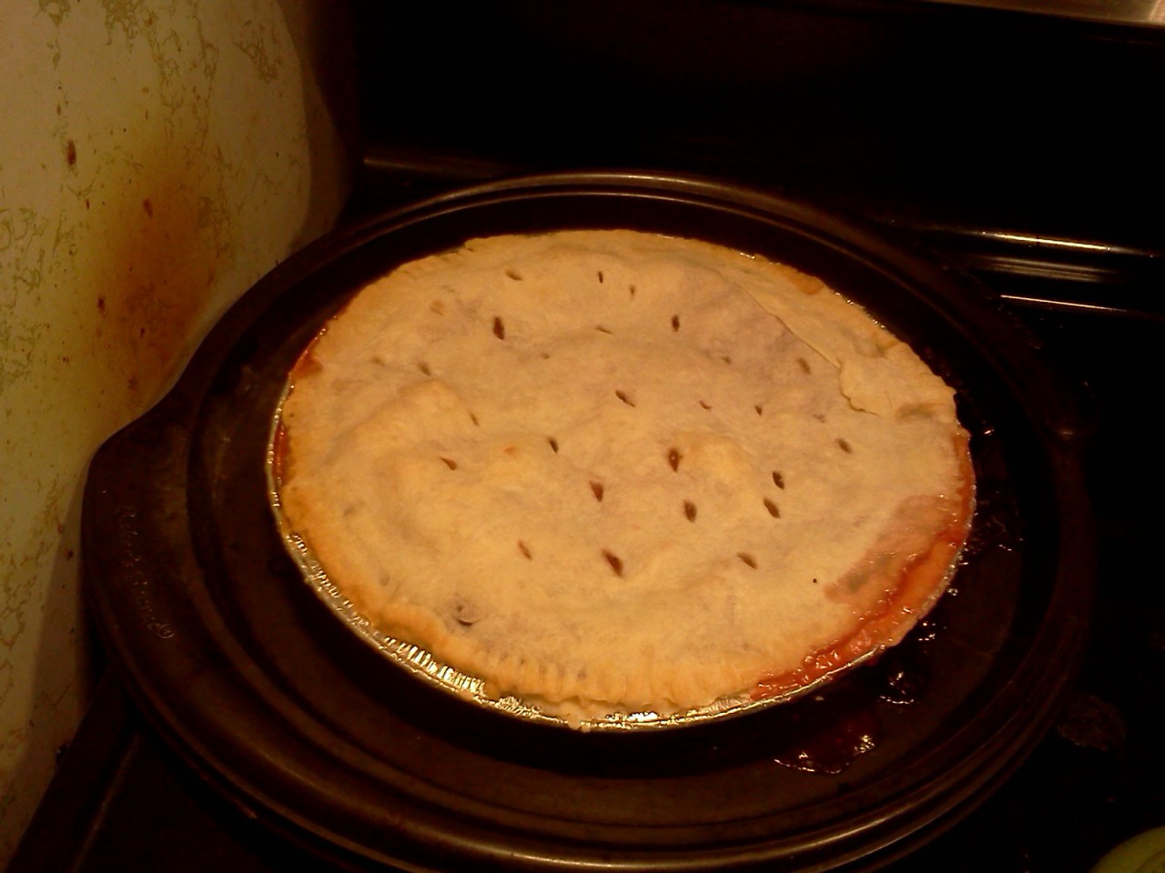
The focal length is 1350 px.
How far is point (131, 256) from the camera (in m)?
0.46
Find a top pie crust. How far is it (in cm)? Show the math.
Location: (623, 468)
Opposite edges: (282, 426), (972, 506)
Size in pixels = √((972 − 282)² + (506 − 426)²) = 695 px
Physical size ≈ 23.6 cm
Distance = focal length × physical size ÷ size in pixels = 1350 × 23.6 ÷ 695 = 45.8 cm
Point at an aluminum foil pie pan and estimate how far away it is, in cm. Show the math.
Location: (475, 684)
Opposite edges: (279, 535), (806, 693)
Size in pixels = √((806 − 279)² + (693 − 535)²) = 550 px
Physical size ≈ 16.7 cm
Distance = focal length × physical size ÷ size in pixels = 1350 × 16.7 ÷ 550 = 41.0 cm
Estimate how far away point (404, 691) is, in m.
0.42
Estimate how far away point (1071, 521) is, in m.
0.46
